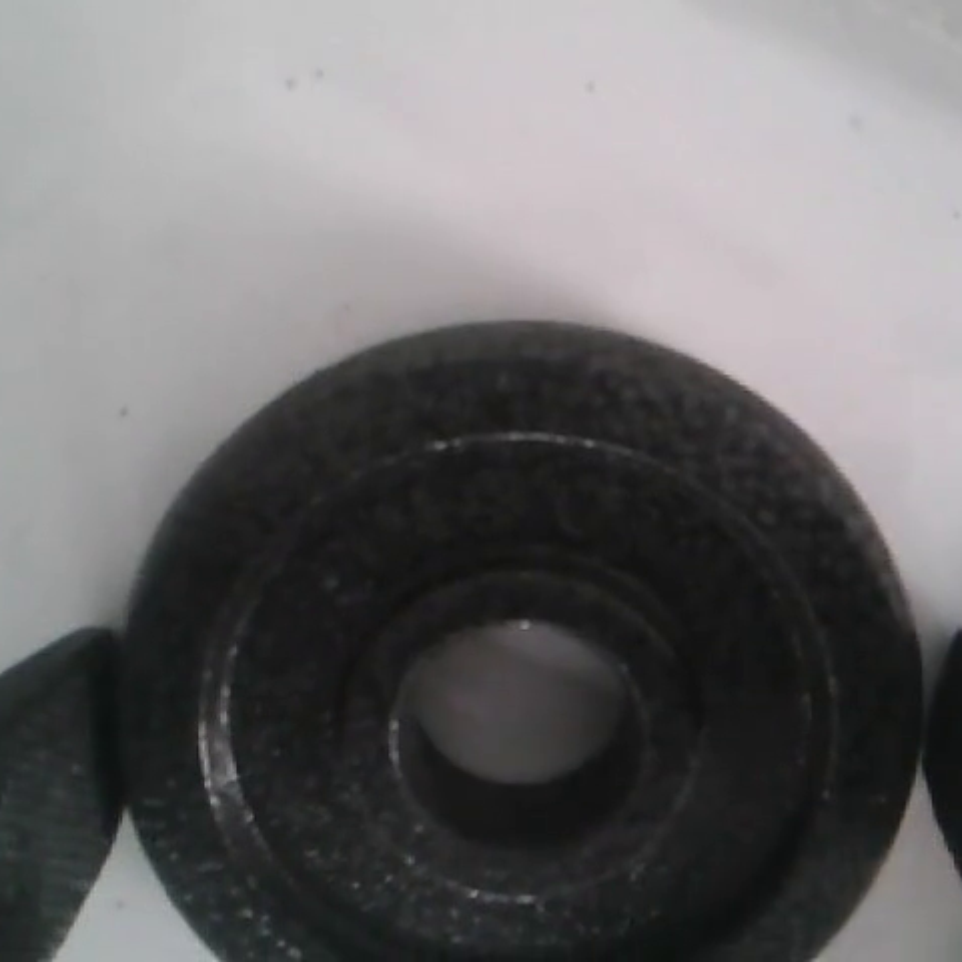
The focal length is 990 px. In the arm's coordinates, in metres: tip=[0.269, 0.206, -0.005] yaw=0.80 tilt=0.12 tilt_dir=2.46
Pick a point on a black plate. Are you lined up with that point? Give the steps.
Black plate: at (708, 600)
Going straight down, the gripper lands at: (539, 701)
Error right in the image ~ 0.017 m
Error up in the image ~ 0.019 m
Image right, in the arm's axes = (cos(yaw), sin(yaw)) = (cos(0.80), sin(0.80)) = (0.697, 0.717)
Image up, in the arm's axes = (-sin(yaw), cos(yaw)) = (-0.717, 0.697)
Move = error right * image right + error up * image up = 0.017 * (0.697, 0.717) + 0.019 * (-0.717, 0.697) = (-0.002, 0.025) m
Goal = tip + move = (0.269, 0.206) + (-0.002, 0.025) = (0.267, 0.231) m
Distance to move = sqrt((-0.002)**2 + 0.025**2) = 0.025 m
Lined up (within 0.02 m)? 0.025 >= 0.02, so no
